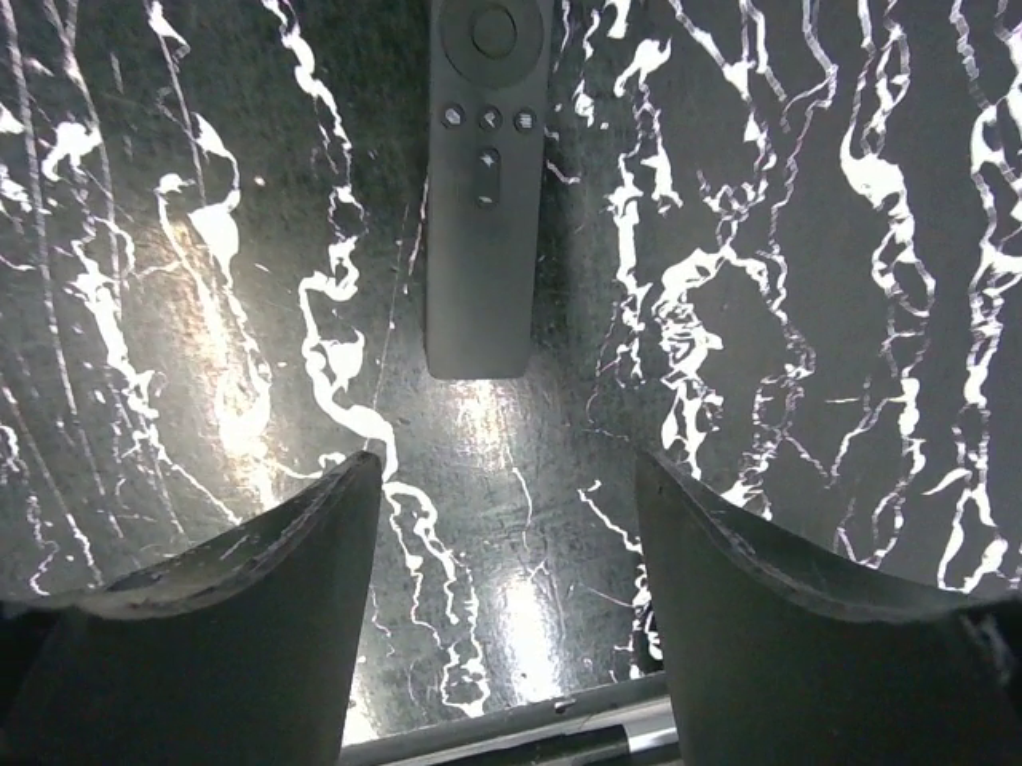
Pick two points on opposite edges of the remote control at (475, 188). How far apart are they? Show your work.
Actual size ≈ 3.9 cm
Edges: (429, 188), (539, 190)
Apparent size = √((539 - 429)² + (190 - 188)²) = 110 px
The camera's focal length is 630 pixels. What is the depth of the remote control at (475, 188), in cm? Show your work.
Distance = focal length × actual size / apparent size = 630 × 3.9 / 110 = 22.3 cm
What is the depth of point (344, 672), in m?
0.12
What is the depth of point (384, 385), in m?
0.24
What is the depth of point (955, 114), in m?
0.24
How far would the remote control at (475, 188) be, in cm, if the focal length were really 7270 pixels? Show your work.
Distance = focal length × actual size / apparent size = 7270 × 3.9 / 110 = 257.8 cm
